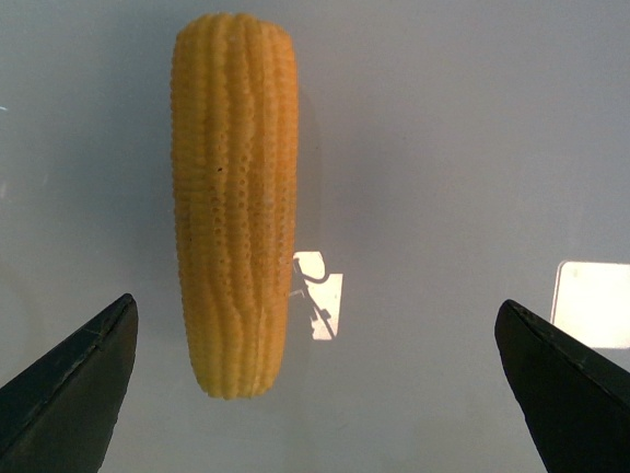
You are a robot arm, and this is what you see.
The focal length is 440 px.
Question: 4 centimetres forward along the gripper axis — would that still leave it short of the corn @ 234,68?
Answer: Yes.

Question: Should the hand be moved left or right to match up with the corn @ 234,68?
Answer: Left.

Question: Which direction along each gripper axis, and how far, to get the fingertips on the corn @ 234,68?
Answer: 2.5 centimetres left, then 3.7 centimetres up, then 8.7 centimetres forward.

